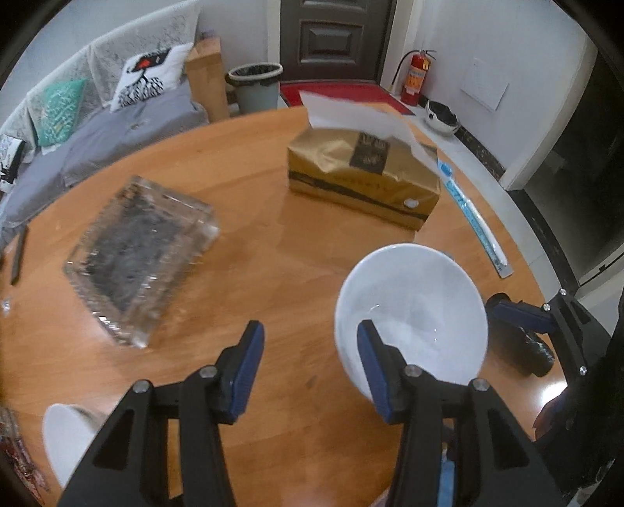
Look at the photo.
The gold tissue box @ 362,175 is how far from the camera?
22 centimeters.

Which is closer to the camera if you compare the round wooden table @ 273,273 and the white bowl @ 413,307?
The white bowl.

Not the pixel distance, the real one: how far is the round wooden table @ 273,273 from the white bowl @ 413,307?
13 centimeters.

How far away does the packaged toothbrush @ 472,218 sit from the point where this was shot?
27 centimeters.

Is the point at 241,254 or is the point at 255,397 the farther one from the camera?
The point at 241,254.

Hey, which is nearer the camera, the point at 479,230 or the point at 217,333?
The point at 217,333.

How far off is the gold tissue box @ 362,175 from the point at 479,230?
19 centimeters.

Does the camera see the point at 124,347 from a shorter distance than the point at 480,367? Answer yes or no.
No.

